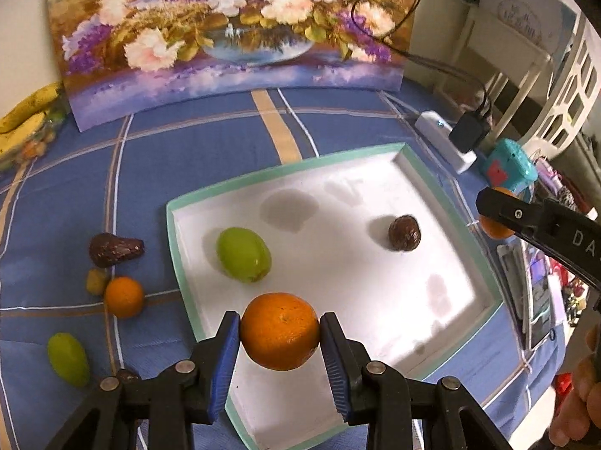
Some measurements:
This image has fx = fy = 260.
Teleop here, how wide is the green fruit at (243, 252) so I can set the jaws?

around 3.7 cm

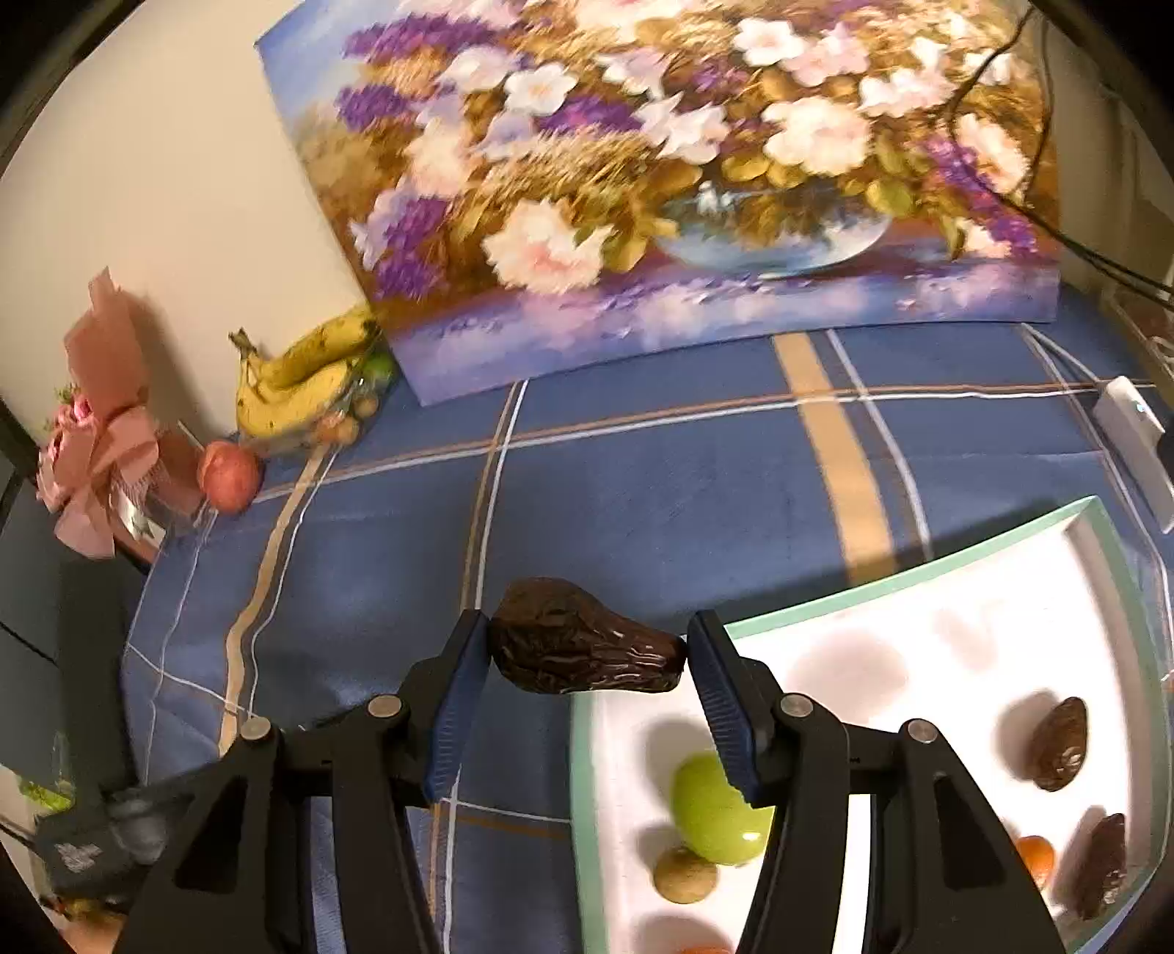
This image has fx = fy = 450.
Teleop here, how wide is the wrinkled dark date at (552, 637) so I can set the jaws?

around 2.5 cm

